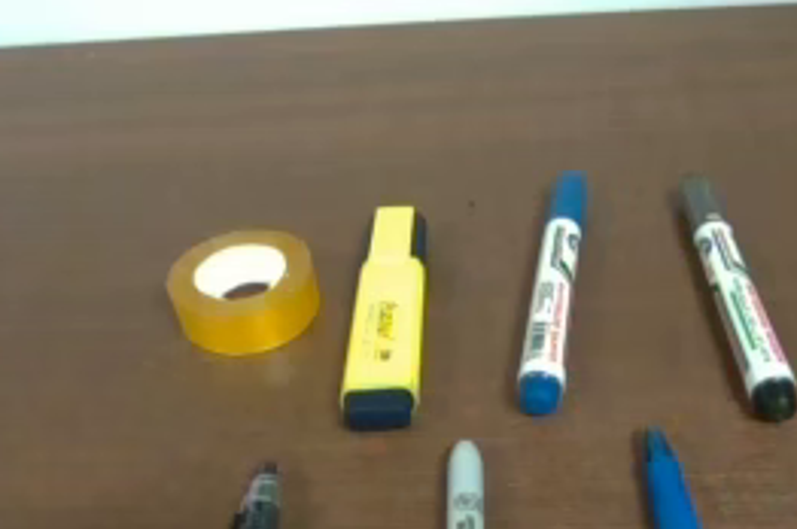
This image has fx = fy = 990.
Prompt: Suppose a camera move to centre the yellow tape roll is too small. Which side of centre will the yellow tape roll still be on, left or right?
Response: left

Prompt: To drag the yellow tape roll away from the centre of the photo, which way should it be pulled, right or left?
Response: left

